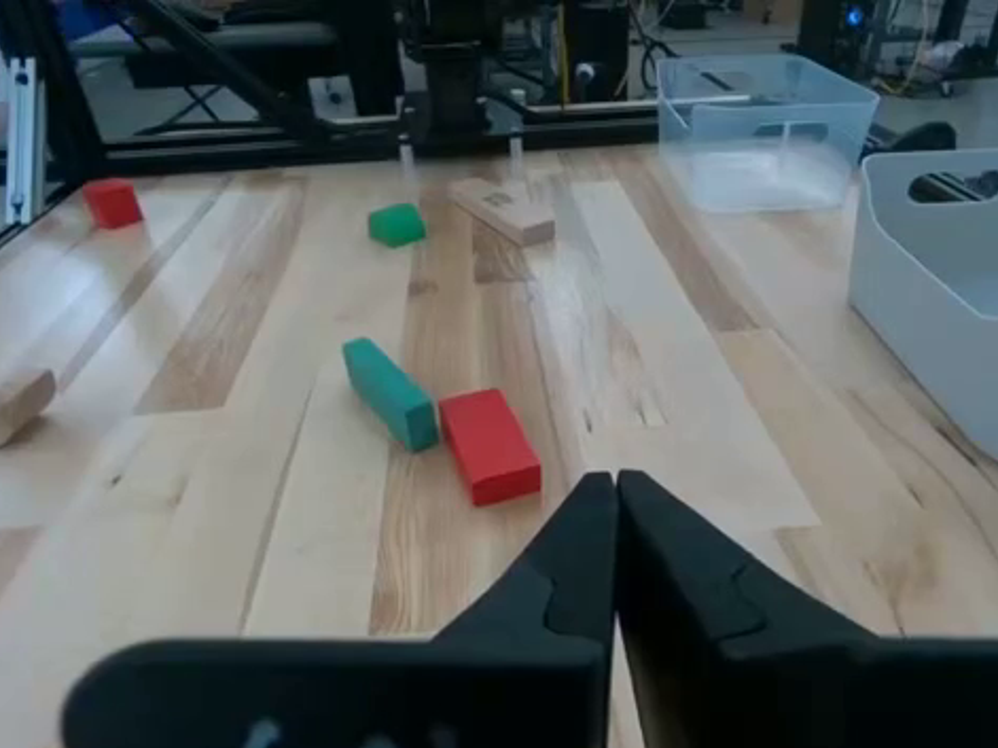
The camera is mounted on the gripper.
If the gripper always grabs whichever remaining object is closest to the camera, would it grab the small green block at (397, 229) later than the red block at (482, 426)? yes
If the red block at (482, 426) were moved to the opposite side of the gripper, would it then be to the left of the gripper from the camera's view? no
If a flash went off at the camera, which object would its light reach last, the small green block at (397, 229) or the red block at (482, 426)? the small green block
